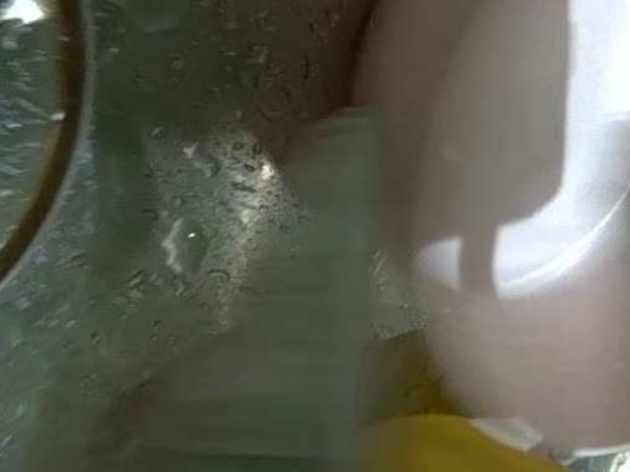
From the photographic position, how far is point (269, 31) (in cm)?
16.1

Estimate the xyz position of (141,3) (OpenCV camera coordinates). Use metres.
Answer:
(-0.031, -0.042, 0.149)

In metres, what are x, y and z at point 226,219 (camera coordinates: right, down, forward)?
(-0.018, -0.004, 0.172)

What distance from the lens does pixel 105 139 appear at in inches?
6.18

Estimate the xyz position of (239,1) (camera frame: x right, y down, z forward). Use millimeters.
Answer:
(-14, -45, 155)

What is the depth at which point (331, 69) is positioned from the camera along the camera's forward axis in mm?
170

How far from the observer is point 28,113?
15.0 cm

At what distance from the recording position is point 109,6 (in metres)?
0.15

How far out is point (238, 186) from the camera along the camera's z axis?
17.1cm

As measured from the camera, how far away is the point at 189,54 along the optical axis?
0.514 ft

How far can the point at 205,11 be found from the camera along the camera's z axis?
0.15 meters

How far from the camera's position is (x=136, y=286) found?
168 mm
